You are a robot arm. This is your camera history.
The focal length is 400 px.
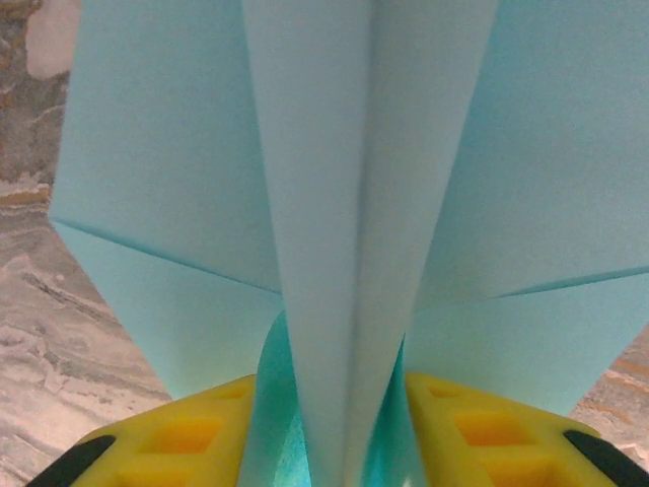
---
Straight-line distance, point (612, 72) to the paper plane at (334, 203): 6 cm.
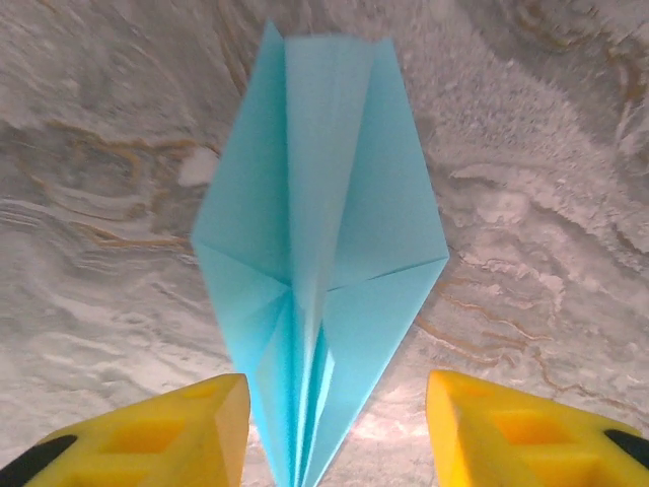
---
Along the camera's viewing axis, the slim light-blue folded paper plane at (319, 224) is 15 cm out.
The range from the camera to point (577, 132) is 18 cm.
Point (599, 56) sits 18 cm from the camera.
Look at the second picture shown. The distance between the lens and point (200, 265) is 16 cm.
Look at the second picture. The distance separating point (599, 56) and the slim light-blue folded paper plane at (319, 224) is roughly 15 cm.
